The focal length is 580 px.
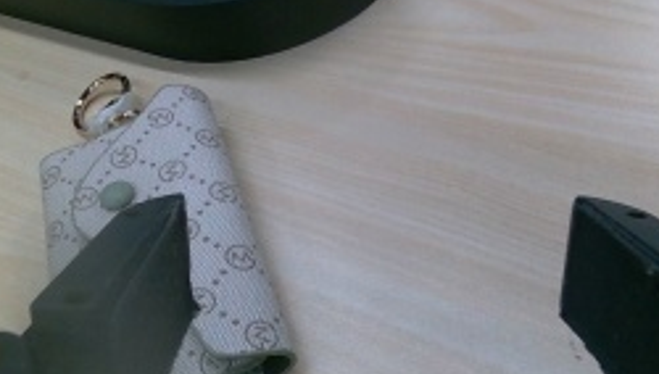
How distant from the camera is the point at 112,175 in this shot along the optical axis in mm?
176

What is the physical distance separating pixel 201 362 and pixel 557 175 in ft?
0.394

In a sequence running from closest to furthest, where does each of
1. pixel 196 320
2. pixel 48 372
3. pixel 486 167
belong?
pixel 48 372 < pixel 196 320 < pixel 486 167

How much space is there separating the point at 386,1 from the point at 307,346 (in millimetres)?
152

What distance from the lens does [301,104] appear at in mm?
217

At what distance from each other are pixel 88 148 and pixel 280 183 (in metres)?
0.066

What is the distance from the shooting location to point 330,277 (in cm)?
17.4

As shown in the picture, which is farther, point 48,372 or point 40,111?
point 40,111

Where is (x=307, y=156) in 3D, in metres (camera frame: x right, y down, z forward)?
(-0.008, -0.011, 0.202)

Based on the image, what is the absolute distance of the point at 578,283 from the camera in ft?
0.309

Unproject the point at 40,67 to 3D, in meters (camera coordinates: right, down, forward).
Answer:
(-0.132, -0.055, 0.261)

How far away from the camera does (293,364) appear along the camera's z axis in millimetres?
159

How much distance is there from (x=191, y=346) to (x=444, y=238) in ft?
0.263

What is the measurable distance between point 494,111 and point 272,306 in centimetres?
10.5

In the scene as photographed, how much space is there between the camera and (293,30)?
0.759 ft

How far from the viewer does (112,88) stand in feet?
0.798

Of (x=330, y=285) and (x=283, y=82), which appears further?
(x=283, y=82)

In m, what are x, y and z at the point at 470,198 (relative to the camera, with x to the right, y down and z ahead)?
(0.044, 0.004, 0.181)

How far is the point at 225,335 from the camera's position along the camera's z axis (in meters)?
0.139

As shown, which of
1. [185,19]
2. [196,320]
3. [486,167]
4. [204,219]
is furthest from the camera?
[185,19]

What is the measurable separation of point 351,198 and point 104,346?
129mm

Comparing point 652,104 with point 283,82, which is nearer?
point 652,104

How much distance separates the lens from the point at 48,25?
0.277 meters
